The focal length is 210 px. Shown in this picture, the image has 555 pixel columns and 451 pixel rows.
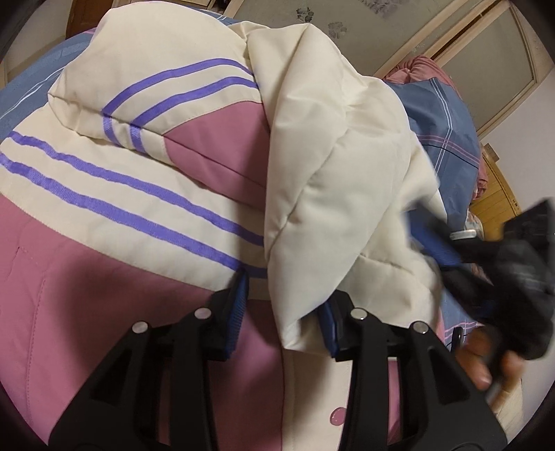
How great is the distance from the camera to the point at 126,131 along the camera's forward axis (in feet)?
0.304

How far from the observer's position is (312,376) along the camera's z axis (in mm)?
94

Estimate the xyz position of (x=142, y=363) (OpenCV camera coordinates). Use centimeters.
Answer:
(-4.4, 4.7, 4.8)

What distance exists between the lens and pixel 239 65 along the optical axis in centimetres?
12.5

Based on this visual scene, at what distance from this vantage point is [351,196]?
0.088 m

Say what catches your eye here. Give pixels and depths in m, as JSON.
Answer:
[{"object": "blue plaid sheet", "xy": [441, 128], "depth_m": 0.498}]

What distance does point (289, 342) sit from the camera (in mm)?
93

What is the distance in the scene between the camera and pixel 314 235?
8.5 cm

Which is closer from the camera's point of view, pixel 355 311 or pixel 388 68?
pixel 355 311

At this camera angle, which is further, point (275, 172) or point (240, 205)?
point (240, 205)

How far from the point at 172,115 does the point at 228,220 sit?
70 millimetres

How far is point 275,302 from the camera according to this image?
0.301ft

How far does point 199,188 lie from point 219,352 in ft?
0.296

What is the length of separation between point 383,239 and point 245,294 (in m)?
0.082

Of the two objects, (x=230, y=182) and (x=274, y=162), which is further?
(x=230, y=182)

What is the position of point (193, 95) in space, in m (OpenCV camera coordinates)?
(-0.050, -0.076, 0.105)

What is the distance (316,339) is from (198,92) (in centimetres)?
15.2

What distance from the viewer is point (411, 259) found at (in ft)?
0.353
